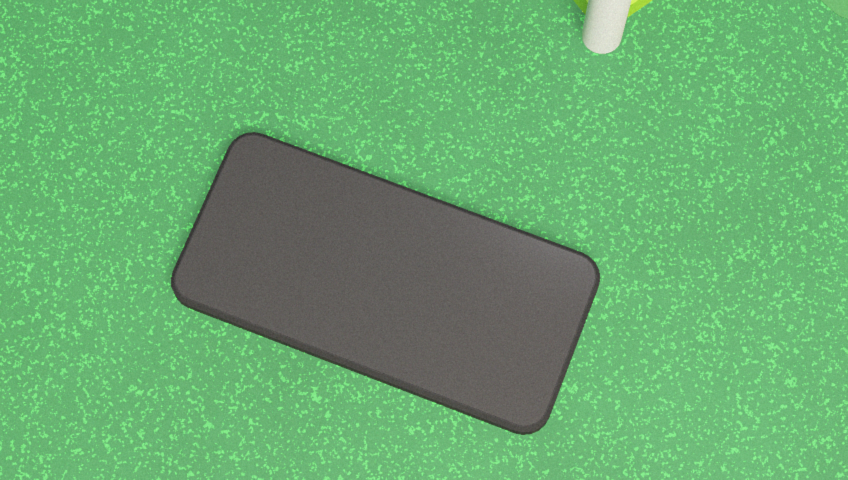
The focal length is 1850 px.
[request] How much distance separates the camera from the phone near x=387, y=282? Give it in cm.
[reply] Depth: 65.9 centimeters.
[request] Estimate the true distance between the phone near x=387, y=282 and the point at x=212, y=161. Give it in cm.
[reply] I get 8.1 centimeters.
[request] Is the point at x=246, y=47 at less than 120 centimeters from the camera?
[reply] Yes
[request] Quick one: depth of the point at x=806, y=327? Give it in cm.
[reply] Approximately 66.3 centimeters.
